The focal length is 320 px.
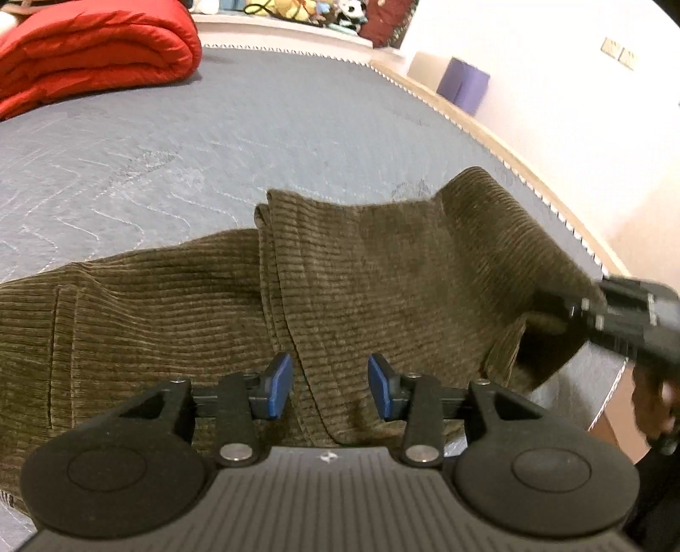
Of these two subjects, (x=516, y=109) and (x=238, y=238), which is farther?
(x=516, y=109)

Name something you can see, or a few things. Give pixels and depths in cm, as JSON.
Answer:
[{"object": "olive-brown ribbed corduroy pants", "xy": [349, 297], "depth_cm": 26.9}]

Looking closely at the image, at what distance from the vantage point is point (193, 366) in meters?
0.206

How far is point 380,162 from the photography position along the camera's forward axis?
21.81 inches

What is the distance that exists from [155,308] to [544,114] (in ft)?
4.813

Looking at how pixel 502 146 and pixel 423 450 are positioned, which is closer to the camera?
pixel 423 450

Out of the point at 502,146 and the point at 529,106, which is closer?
the point at 502,146

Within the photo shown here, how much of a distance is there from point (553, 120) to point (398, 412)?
142.1 centimetres

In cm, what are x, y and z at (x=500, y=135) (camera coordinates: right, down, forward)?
(77.3, -68.1, 118.8)

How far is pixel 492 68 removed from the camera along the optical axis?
109.7 centimetres

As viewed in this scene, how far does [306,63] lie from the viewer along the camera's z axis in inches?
39.58

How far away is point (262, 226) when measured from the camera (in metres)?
0.268

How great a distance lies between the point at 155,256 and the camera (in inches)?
9.19

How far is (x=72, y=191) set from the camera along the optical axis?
305mm

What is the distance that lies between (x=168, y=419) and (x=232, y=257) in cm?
19.8

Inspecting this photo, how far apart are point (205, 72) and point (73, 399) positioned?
0.928 m

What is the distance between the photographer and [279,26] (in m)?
1.000

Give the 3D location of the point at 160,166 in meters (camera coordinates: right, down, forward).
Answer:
(-0.247, -0.169, 0.383)
